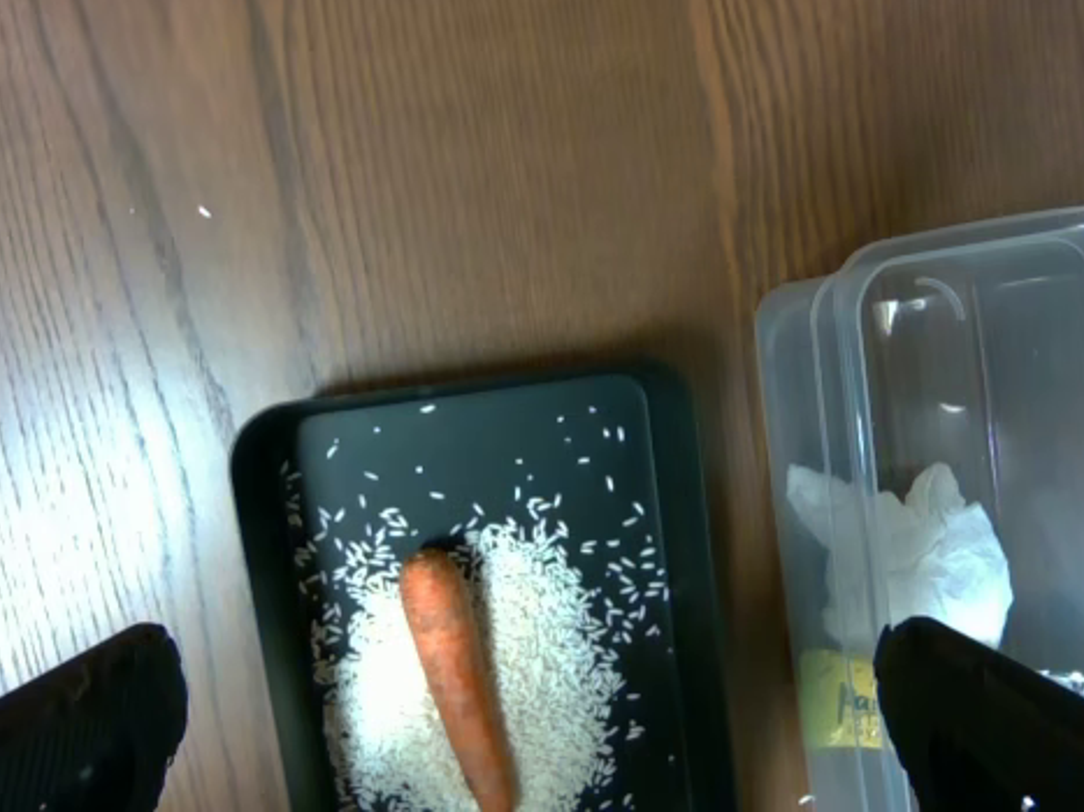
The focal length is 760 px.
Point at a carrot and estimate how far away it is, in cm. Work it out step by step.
Pixel: (435, 599)
Edge pixels: (431, 691), (487, 674)
Size in pixels = √((487 − 431)² + (691 − 674)²) = 59 px
Real size ≈ 2.5 cm
Distance = focal length × real size ÷ size in pixels = 760 × 2.5 ÷ 59 = 32.2 cm
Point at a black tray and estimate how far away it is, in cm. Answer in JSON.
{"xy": [460, 430], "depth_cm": 33.7}
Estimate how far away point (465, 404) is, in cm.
33.7
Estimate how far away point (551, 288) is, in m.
0.338
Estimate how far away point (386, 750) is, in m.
0.346
